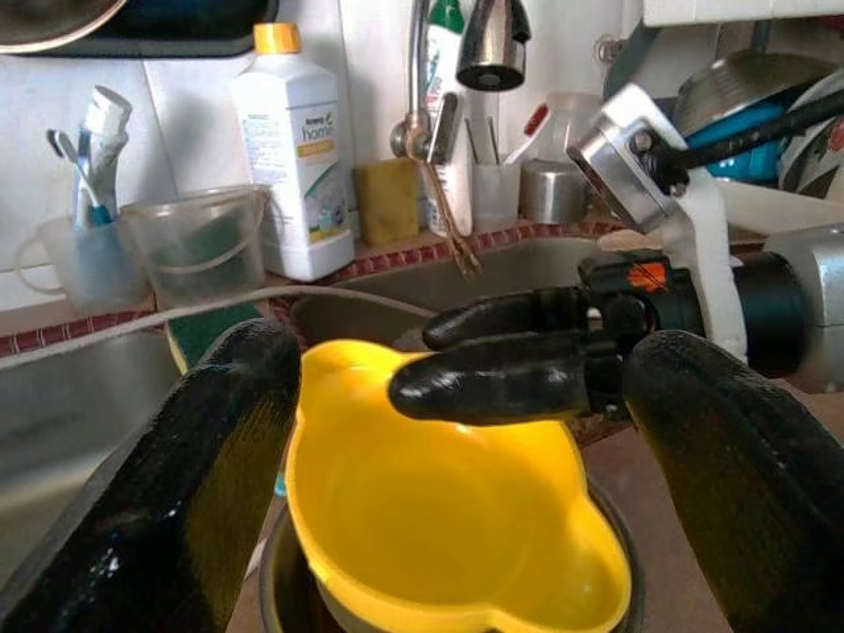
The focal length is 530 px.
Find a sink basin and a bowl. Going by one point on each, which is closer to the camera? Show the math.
Sink basin: at (74, 402), depth ≈ 46.9 cm
Bowl: at (438, 526), depth ≈ 20.5 cm
Compare the depths: 20.5 < 46.9
Closer: bowl
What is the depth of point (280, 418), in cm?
8.9
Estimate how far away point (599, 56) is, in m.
0.682
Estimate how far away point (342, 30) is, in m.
0.537
